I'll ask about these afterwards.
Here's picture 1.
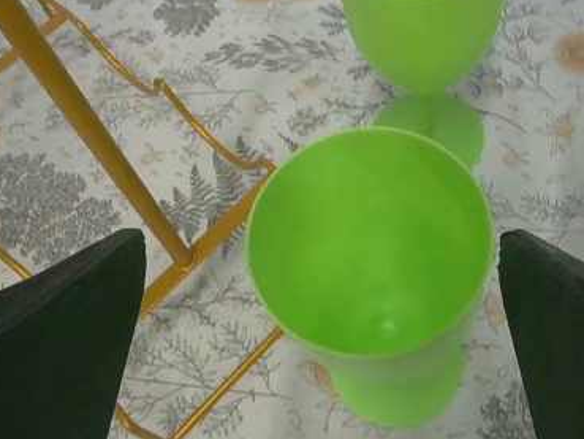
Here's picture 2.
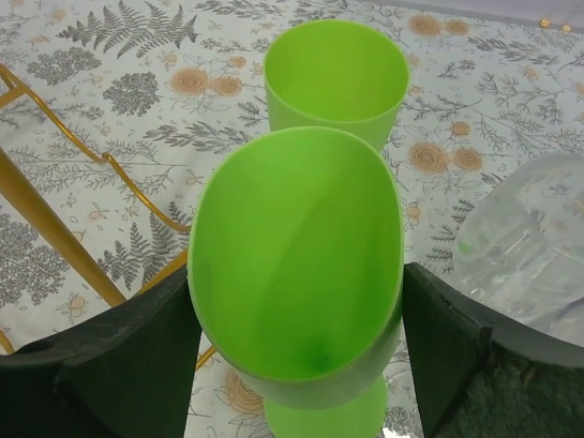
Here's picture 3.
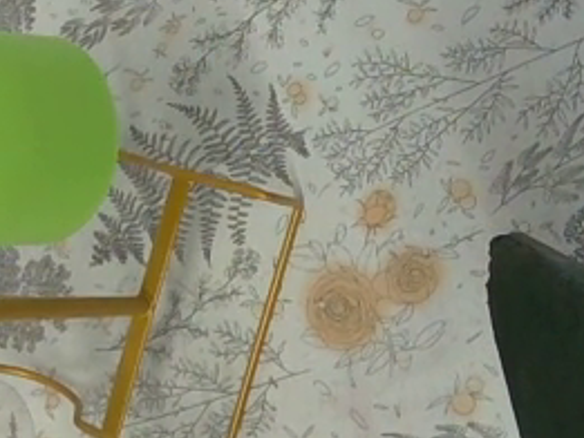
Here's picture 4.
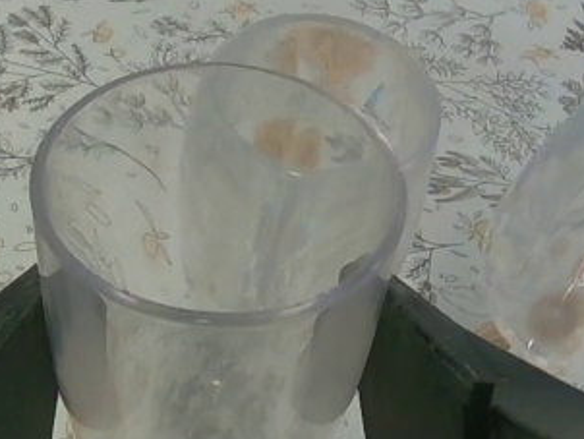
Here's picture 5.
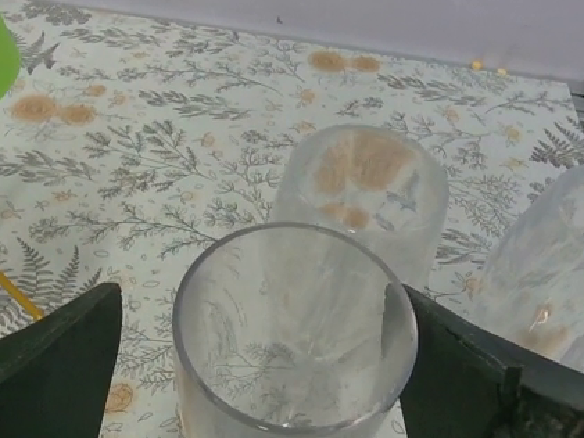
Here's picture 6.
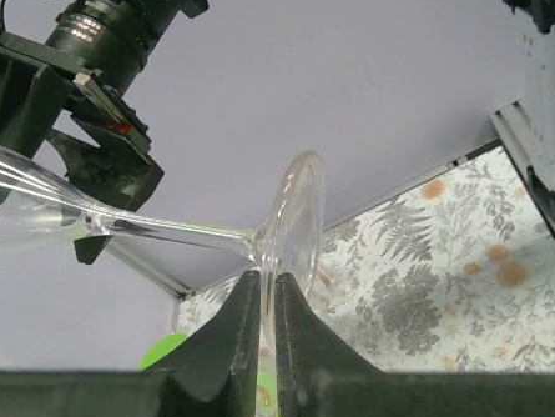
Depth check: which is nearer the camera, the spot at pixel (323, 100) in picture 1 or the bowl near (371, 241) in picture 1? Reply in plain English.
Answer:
Of the spot at pixel (323, 100) in picture 1 and the bowl near (371, 241) in picture 1, the lower depth value goes to the bowl near (371, 241) in picture 1.
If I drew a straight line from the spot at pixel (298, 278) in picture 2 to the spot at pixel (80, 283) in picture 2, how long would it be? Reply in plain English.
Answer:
A straight line from the spot at pixel (298, 278) in picture 2 to the spot at pixel (80, 283) in picture 2 would be 23.3 cm long.
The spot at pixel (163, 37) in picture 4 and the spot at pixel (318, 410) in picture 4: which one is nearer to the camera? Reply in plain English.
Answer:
The spot at pixel (163, 37) in picture 4 and the spot at pixel (318, 410) in picture 4 differ in depth, and the closer of them is the spot at pixel (318, 410) in picture 4.
